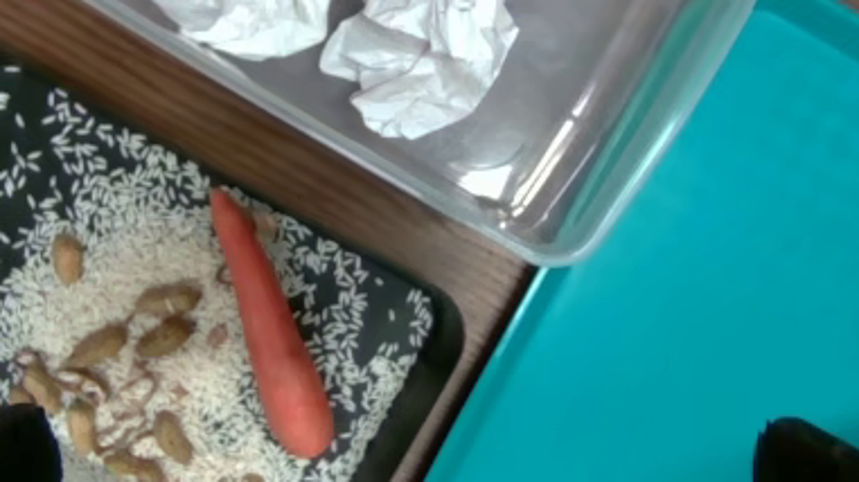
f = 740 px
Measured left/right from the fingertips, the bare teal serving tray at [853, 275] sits 225 mm to the right.
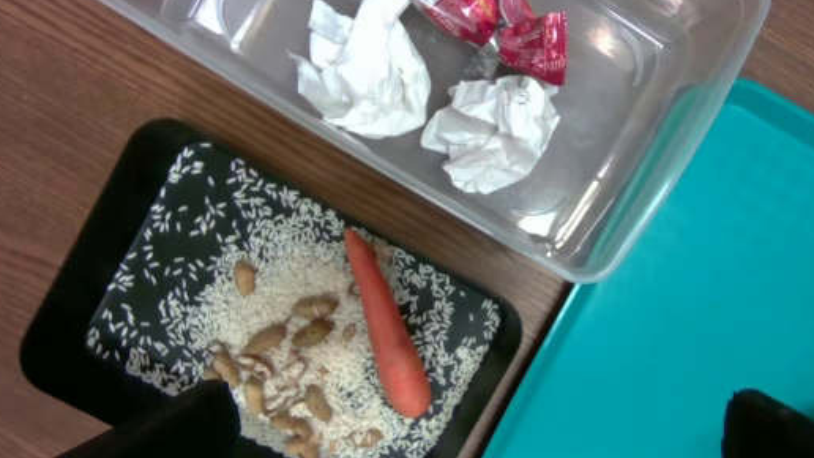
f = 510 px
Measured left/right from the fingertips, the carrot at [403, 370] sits 51 mm to the left.
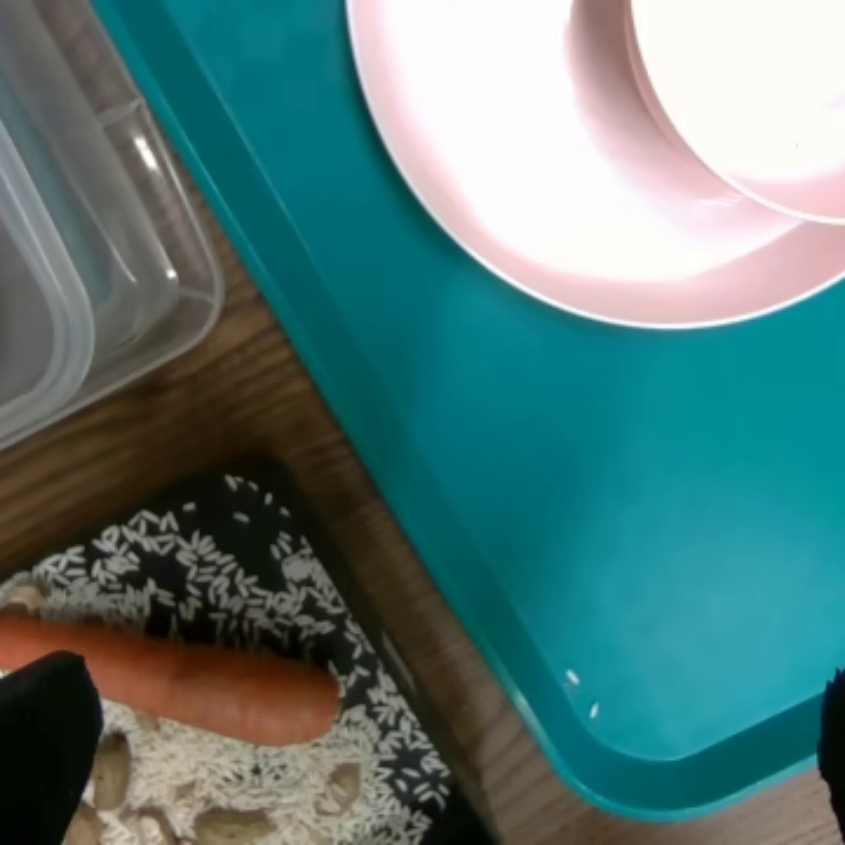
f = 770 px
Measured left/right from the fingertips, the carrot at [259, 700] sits 65 mm to the left.
